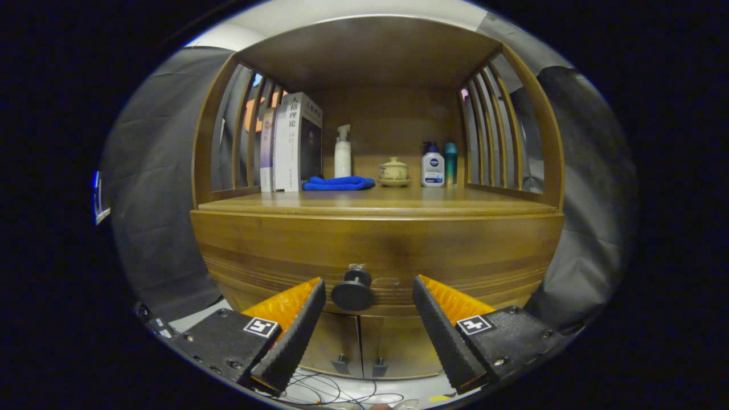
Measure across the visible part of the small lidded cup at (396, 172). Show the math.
Real span ≈ 7.0 cm
Edge pixels: (379, 172), (408, 172)
Span in the image = 408 - 379 = 29 px
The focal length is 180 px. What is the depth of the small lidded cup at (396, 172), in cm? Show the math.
Depth = focal length × real span / span in the image = 180 × 7.0 / 29 = 43.4 cm
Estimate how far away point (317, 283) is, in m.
0.133
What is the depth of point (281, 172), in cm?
36.6
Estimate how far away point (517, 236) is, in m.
0.153
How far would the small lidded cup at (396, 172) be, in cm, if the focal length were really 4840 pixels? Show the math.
Depth = focal length × real span / span in the image = 4840 × 7.0 / 29 = 1168.3 cm
